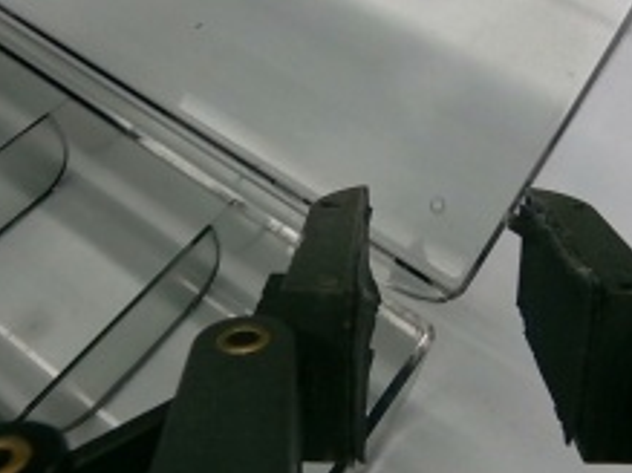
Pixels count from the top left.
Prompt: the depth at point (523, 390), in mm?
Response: 162

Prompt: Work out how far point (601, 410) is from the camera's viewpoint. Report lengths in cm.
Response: 7.4

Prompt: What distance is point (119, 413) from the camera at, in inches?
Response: 6.4

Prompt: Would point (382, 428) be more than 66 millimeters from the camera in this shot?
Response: Yes.

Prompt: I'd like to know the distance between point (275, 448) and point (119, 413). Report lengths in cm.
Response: 11.6

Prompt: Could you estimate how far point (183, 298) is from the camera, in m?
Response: 0.168

